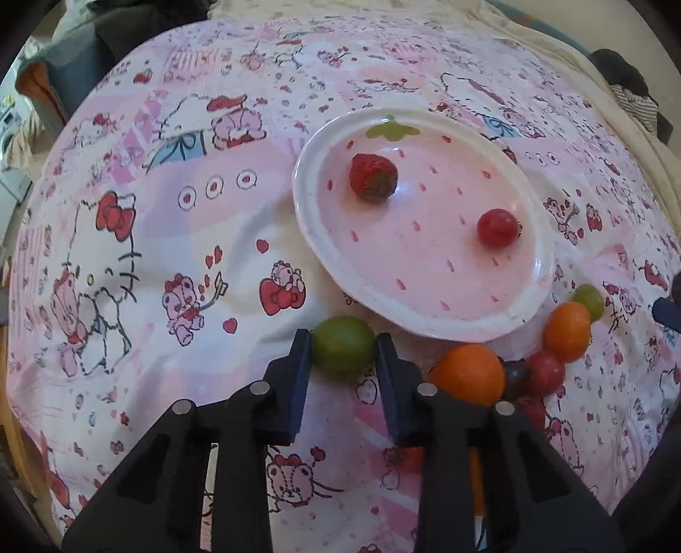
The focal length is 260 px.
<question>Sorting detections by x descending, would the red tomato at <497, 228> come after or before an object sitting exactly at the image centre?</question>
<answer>before</answer>
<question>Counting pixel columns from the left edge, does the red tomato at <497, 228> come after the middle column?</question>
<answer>yes</answer>
